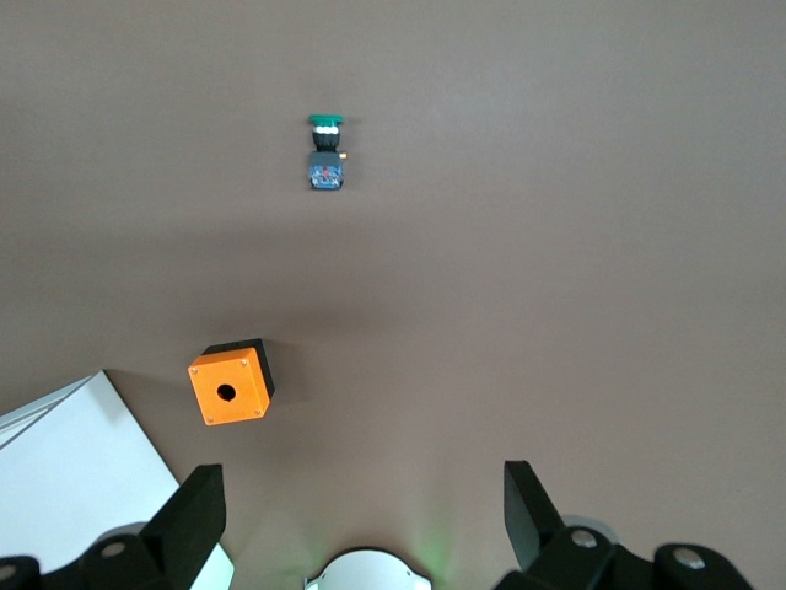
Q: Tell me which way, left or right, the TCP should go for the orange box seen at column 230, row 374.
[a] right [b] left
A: [b] left
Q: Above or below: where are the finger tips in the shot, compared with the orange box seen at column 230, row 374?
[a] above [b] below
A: [b] below
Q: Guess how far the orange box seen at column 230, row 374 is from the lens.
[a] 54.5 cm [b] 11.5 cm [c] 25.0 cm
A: [a] 54.5 cm
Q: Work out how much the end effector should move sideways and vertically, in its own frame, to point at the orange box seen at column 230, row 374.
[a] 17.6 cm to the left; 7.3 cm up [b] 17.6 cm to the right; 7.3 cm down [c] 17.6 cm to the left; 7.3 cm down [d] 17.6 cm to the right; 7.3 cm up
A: [c] 17.6 cm to the left; 7.3 cm down
